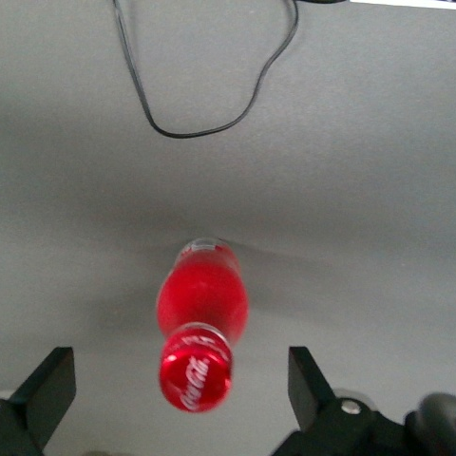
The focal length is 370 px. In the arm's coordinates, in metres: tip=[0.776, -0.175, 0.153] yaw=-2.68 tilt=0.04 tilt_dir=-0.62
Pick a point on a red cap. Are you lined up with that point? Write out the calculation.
Red cap: pixel (196, 379)
Spot straight below the gripper: (177, 354)
Gap right in the image ≈ 0.009 m
Gap up in the image ≈ 0.008 m (measured parallel to the ground, though from here the point appears below the landing spot)
Image right, in the arm's axes = (cos(yaw), sin(yaw)) = (cos(-2.68), sin(-2.68)) = (-0.895, -0.445)
Image up, in the arm's axes = (-sin(yaw), cos(yaw)) = (0.445, -0.895)
Move = gap right × image right + gap up × image up = 0.009 × (-0.895, -0.445) + 0.008 × (0.445, -0.895) = (-0.004, -0.011) m
Target = tip + move = (0.776, -0.175) + (-0.004, -0.011) = (0.772, -0.186) m
Length of the move = √((-0.004)² + (-0.011)²) = 0.012 m
Lined up (within 0.02 m)? 0.012 < 0.02, so yes
